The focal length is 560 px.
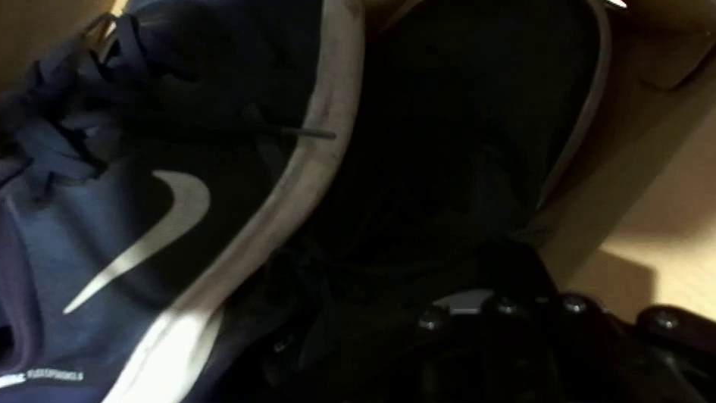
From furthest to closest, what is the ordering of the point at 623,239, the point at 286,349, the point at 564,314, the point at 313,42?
the point at 286,349, the point at 313,42, the point at 623,239, the point at 564,314

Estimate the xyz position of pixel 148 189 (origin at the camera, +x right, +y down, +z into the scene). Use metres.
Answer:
(-0.080, -0.005, 0.221)

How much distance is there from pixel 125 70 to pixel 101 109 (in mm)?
19

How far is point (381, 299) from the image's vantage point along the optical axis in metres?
0.222

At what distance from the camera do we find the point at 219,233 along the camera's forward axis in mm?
225

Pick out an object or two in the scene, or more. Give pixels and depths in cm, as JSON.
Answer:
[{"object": "darker shoe", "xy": [477, 82], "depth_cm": 22.4}, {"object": "navy shoe", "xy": [90, 248], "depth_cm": 21.8}]

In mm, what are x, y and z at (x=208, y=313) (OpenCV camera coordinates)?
(-63, 48, 240)

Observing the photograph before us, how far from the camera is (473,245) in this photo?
22.9cm

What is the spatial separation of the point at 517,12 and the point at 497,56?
0.018 m

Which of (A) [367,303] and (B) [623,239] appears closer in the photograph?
(B) [623,239]

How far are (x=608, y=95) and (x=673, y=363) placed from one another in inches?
7.15

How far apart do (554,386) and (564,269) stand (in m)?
0.121

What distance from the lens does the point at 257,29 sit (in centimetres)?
22.2

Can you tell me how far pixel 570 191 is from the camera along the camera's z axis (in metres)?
0.241

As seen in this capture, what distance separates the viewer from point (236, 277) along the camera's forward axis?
0.238 meters

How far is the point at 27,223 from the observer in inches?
8.64

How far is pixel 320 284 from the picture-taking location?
22.3cm

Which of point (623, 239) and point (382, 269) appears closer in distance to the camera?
point (623, 239)
